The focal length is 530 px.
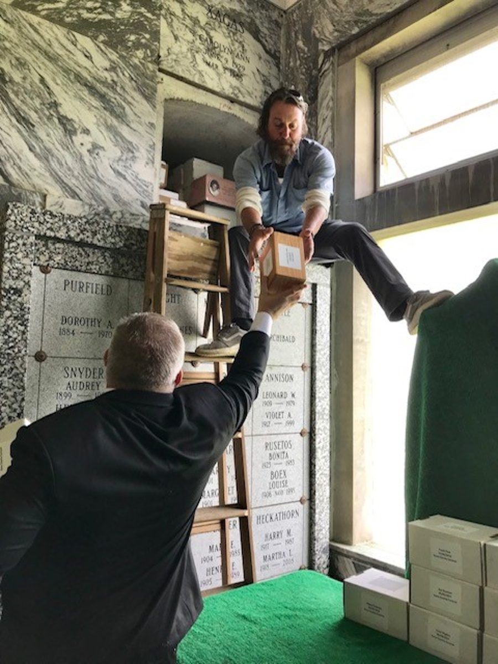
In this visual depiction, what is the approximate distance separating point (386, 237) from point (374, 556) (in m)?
1.71

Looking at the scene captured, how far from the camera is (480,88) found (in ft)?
8.74

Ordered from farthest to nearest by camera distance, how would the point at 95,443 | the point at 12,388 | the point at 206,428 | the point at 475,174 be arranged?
1. the point at 475,174
2. the point at 12,388
3. the point at 206,428
4. the point at 95,443

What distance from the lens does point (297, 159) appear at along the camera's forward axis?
8.30ft

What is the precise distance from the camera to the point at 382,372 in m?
3.11

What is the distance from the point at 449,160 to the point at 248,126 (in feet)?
4.06

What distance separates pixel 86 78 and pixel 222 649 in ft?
8.19

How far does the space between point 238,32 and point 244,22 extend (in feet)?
0.31

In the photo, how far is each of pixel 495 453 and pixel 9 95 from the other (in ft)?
7.88

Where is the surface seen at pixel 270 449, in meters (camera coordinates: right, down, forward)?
(0.12, 0.63, 2.88)

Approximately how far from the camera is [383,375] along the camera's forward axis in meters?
3.10

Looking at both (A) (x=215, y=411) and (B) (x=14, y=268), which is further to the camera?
(B) (x=14, y=268)

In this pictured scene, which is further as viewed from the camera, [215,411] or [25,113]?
[25,113]

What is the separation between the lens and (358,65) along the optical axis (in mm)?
3154

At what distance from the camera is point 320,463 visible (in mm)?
3033

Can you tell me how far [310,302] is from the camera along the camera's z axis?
311cm

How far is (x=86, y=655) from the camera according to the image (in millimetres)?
1180

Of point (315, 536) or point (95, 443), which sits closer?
point (95, 443)

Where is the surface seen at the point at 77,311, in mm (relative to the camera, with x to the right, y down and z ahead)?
(-752, -91, 2332)

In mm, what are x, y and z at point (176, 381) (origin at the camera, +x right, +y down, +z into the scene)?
(-202, 137, 1478)

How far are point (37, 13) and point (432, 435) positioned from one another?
2.50 metres

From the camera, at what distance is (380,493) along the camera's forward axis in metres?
3.08

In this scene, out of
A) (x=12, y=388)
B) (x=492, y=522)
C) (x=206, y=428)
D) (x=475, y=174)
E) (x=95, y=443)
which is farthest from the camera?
(x=475, y=174)
